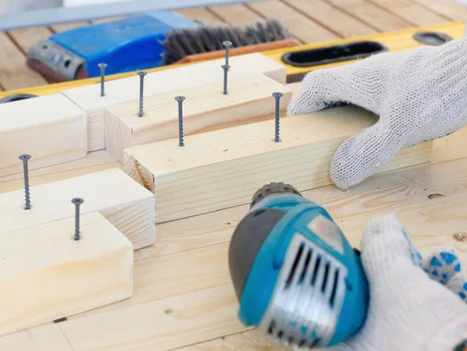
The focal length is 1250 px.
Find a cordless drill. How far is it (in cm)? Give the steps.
Location: (296, 270)
Edges: (256, 193), (334, 344)
Apparent size = sqrt((334 - 256)^2 + (344 - 193)^2) = 170 px
Physical size ≈ 15.0 cm
Depth = focal length * physical size / apparent size = 1250 * 15.0 / 170 = 110.3 cm
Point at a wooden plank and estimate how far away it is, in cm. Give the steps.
Location: (249, 160)
Edges: (130, 175), (428, 142)
Apparent size = sqrt((428 - 130)^2 + (175 - 142)^2) = 300 px
Physical size ≈ 33.4 cm
Depth = focal length * physical size / apparent size = 1250 * 33.4 / 300 = 139.2 cm
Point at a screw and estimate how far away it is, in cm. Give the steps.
Location: (26, 185)
Edges: (24, 154), (27, 209)
Apparent size = sqrt((27 - 24)^2 + (209 - 154)^2) = 55 px
Physical size ≈ 5.4 cm
Depth = focal length * physical size / apparent size = 1250 * 5.4 / 55 = 122.7 cm
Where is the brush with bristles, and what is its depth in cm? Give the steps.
Location: (221, 34)
Edges: (164, 47), (289, 33)
Apparent size = sqrt((289 - 164)^2 + (47 - 33)^2) = 126 px
Physical size ≈ 20.1 cm
Depth = focal length * physical size / apparent size = 1250 * 20.1 / 126 = 199.4 cm
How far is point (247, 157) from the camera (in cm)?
137.6
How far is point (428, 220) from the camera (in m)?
1.369
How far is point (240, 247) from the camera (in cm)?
112.8
